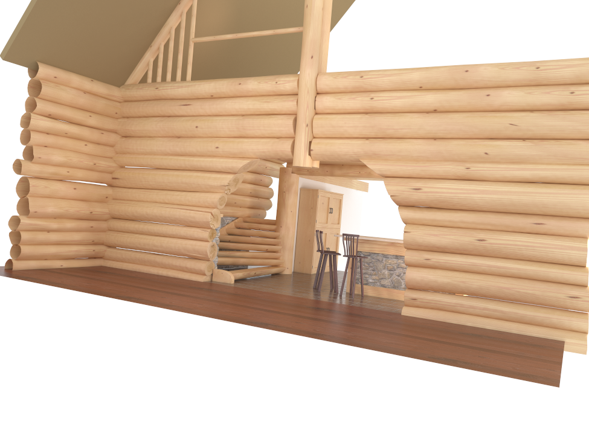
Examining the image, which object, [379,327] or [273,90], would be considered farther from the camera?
[273,90]

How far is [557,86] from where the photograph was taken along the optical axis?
871cm

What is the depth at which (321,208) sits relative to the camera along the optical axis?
15.5 metres

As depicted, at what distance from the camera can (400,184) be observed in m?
9.70

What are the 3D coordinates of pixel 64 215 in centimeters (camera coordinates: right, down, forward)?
(-518, -12, 1204)

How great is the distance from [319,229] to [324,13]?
6325 millimetres

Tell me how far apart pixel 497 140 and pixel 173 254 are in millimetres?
7284

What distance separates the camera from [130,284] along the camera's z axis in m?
10.5

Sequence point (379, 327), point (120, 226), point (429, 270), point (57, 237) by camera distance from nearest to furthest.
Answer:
point (379, 327)
point (429, 270)
point (57, 237)
point (120, 226)

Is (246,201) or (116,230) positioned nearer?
(116,230)

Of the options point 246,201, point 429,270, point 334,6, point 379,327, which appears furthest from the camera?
point 334,6

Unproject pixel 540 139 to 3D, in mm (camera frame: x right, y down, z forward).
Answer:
(4070, -1352, 8843)

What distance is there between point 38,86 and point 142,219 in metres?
3.64

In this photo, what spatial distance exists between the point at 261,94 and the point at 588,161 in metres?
6.34

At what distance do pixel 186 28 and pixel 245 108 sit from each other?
10.9 feet

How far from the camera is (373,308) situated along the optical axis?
9965mm

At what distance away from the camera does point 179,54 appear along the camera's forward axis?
12508mm

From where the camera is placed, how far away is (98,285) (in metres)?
10.1

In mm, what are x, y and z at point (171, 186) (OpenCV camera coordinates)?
(-2832, -802, 12365)

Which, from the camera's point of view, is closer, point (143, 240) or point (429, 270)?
point (429, 270)

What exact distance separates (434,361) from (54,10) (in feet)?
31.7

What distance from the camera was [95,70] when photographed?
40.4 feet

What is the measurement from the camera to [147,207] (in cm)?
1249
